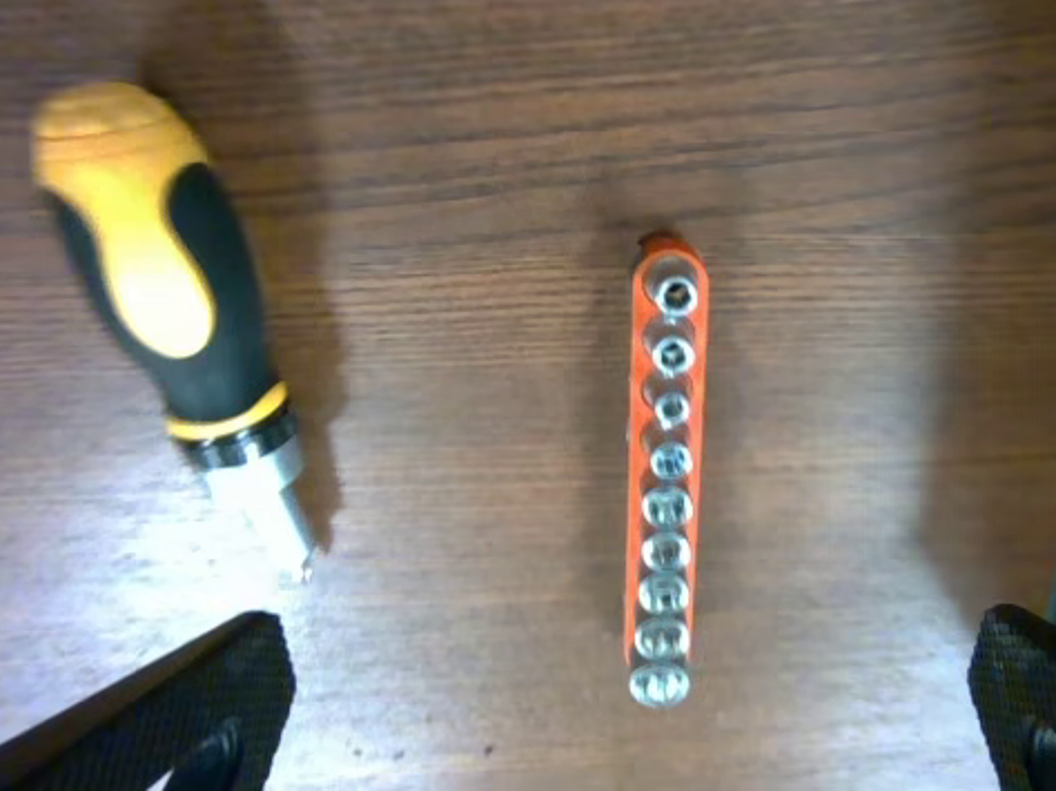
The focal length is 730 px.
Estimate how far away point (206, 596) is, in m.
0.198
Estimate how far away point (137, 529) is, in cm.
18.8
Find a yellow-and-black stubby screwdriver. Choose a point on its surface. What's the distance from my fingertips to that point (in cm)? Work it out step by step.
Where the fingertips would meet: at (630, 647), depth ≈ 9.5 cm
Yellow-and-black stubby screwdriver: at (148, 221), depth ≈ 12.5 cm
Forward = object depth - fingertip depth = 12.5 - 9.5 = 3.0 cm
Right of the fingertips ≈ -8.5 cm
Down from the fingertips ≈ -6.3 cm
Total distance = sqrt(forward^2 + right^2 + down^2) = sqrt(3.0^2 + (-8.5)^2 + (-6.3)^2) = 11.0 cm
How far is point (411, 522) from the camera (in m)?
0.190
